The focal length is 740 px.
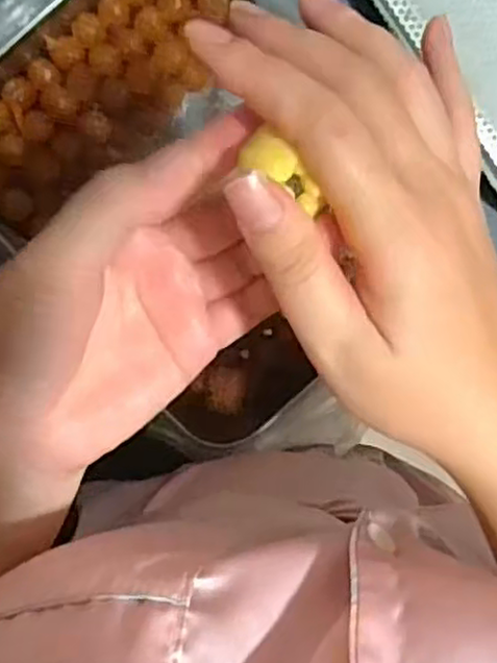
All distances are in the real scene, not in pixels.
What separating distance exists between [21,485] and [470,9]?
1.273 feet

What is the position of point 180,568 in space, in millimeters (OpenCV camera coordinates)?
(-20, 70, 218)

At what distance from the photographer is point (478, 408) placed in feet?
0.749

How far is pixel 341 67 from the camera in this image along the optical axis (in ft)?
0.735

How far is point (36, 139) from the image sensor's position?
0.443 m

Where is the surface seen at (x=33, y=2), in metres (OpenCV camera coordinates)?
(-0.116, -0.178, 0.419)

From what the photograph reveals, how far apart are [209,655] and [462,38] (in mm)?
401

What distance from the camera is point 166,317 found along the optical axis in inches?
10.46

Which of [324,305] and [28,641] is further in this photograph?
[324,305]

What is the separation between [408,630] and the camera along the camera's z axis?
0.205m

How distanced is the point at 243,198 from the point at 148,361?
81 mm

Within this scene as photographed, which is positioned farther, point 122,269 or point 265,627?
point 122,269

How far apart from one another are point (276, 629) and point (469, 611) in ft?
0.182

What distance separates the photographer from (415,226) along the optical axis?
0.684 feet

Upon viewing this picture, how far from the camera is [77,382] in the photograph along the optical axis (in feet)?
0.819

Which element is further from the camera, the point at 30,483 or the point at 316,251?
the point at 30,483

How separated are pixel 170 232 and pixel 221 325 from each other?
3.7cm

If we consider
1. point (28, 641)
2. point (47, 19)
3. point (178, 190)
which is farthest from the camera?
point (47, 19)

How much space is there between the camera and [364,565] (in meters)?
0.226

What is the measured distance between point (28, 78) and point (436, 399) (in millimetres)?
322

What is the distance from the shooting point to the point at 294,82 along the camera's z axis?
203mm

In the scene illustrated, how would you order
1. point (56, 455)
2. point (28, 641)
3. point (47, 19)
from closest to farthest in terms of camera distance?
point (28, 641)
point (56, 455)
point (47, 19)

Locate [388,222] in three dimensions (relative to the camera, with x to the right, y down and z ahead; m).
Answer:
(0.039, -0.030, 0.208)
